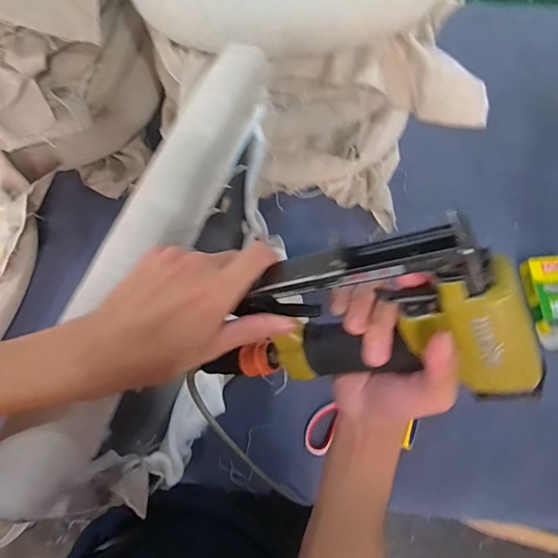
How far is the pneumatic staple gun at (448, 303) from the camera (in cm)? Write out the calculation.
Edge pixels: (208, 363), (539, 389)
Physical span ≈ 24.0 cm
Span in the image = sqrt((539 - 208)^2 + (389 - 363)^2) = 332 px
Focal length ≈ 440 px
Depth = focal length * physical span / span in the image = 440 * 24.0 / 332 = 31.8 cm
